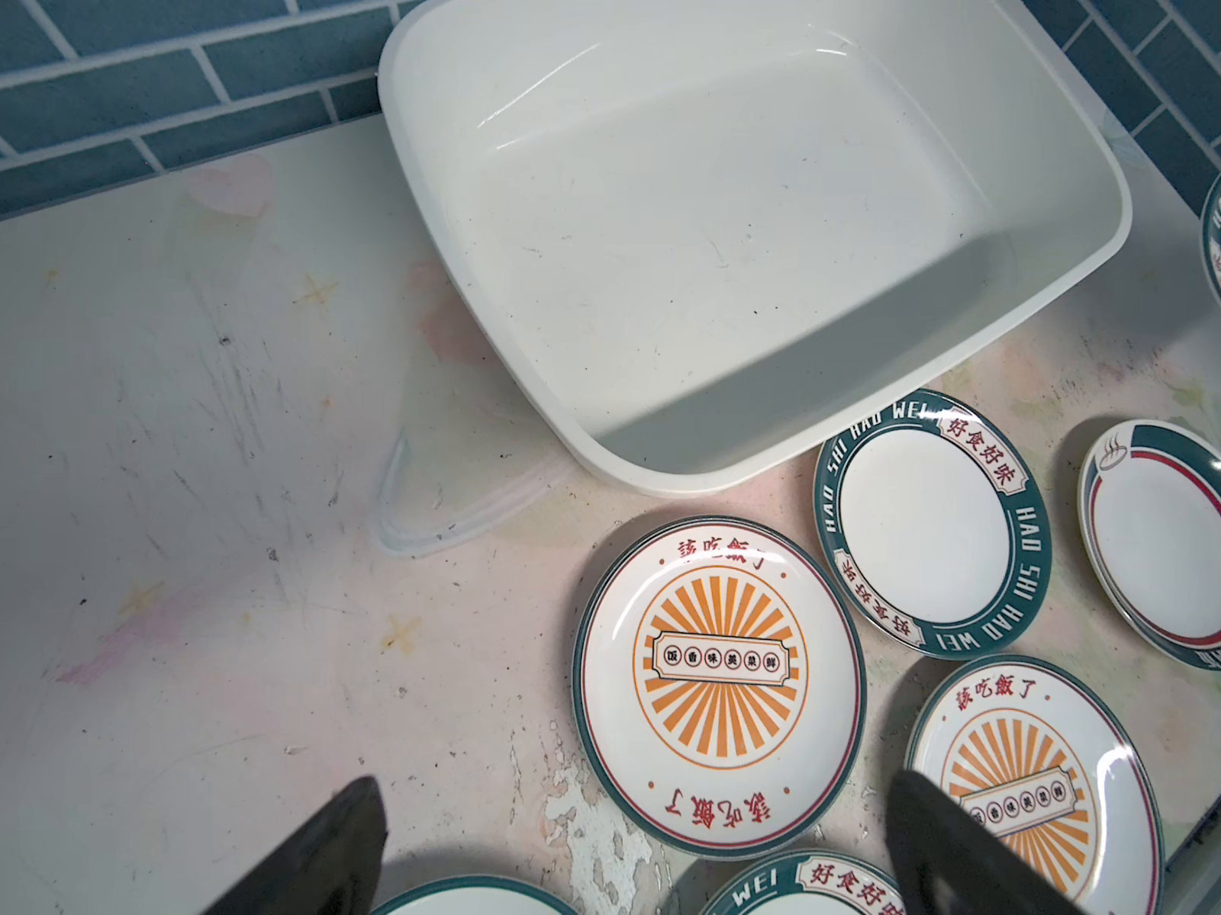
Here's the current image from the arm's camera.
Toward the teal-lettered plate at pixel (929,503), the lettered plate at pixel (716,669) needs a camera-frame move of 6 in right, 4 in up and 2 in forward.
If the robot picked up the ringed plate at pixel (1174,528), it would carry it to the lettered plate at pixel (716,669) by moving it to the left in the frame.
Looking at the image, the lettered plate at pixel (716,669) is positioned relative to the ringed plate at pixel (1174,528) in this vertical direction: down.
